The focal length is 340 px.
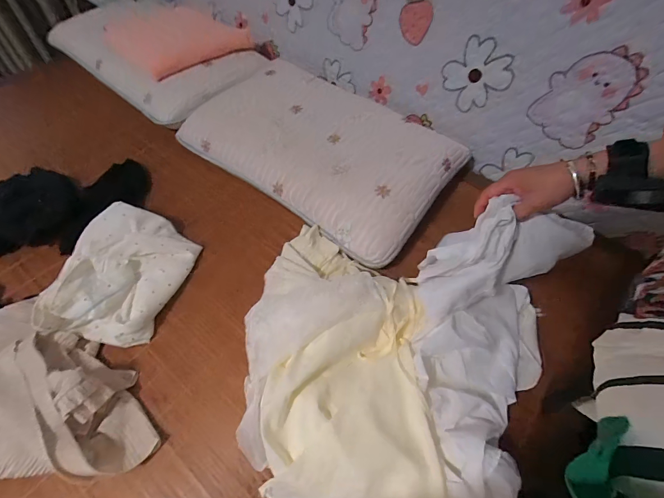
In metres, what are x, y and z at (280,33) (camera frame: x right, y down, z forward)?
(-0.163, -0.679, 1.039)

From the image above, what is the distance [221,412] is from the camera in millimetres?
570

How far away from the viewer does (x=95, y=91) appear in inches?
35.69

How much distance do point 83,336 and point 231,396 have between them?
0.293 meters

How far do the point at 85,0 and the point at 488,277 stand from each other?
1892mm

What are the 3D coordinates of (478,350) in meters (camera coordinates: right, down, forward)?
(0.248, 0.173, 0.582)

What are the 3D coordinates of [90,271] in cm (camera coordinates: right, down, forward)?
(-45.5, 4.2, 61.6)

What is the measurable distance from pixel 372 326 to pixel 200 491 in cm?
36.6

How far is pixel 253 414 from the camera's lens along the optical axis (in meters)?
0.517

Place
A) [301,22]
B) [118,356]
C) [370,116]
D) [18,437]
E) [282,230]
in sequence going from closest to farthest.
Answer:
[18,437], [118,356], [282,230], [370,116], [301,22]

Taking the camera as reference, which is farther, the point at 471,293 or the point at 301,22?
the point at 301,22

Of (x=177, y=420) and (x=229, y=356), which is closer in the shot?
(x=177, y=420)

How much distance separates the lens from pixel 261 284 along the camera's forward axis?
71.1 cm

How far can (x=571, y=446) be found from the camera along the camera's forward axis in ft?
1.843

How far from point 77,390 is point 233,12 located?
114.2 cm

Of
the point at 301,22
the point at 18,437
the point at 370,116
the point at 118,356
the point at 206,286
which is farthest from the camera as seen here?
the point at 301,22

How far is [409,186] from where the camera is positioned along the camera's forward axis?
761 millimetres

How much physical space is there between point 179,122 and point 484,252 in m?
0.822

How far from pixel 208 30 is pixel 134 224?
86.3 cm

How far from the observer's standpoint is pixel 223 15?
3.612 ft

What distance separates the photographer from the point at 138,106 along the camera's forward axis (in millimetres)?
910

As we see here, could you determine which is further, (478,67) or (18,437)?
(478,67)

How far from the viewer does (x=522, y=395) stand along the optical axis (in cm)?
61.3
